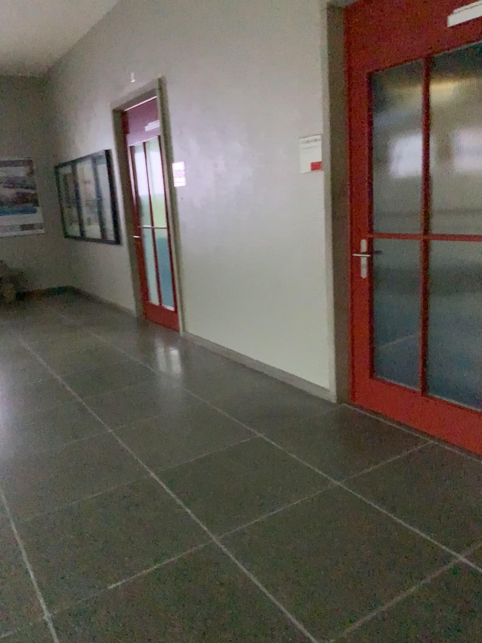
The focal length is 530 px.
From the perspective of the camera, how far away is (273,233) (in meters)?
3.85

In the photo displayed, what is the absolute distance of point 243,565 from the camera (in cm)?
205

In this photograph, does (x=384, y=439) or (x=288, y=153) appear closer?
(x=384, y=439)

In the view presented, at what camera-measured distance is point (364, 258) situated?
3.17 meters

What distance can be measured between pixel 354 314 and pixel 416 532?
56.0 inches

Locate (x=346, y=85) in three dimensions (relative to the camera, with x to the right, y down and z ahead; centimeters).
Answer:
(61, -131, 305)

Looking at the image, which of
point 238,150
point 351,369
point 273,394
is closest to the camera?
point 351,369

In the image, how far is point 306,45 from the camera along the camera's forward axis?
3219mm

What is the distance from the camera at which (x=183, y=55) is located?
179 inches

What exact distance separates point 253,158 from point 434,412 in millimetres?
2164

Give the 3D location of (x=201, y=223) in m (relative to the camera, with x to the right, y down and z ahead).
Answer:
(-0.35, -0.81, 4.74)

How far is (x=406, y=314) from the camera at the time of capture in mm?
4172

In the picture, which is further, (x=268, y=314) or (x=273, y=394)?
(x=268, y=314)

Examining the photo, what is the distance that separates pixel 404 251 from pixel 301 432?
1.81 metres

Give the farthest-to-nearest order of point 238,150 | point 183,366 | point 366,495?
point 183,366 > point 238,150 > point 366,495

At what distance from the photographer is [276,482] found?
2611 millimetres

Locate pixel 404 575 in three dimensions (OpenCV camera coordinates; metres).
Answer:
(0.60, 0.95, 1.93)

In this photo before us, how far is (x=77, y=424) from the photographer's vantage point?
3.44 m

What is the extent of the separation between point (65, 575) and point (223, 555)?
615 mm

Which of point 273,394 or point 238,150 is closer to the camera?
point 273,394

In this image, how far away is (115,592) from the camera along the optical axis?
76.3 inches

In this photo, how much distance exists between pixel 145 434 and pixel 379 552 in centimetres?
163

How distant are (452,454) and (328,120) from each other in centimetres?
198
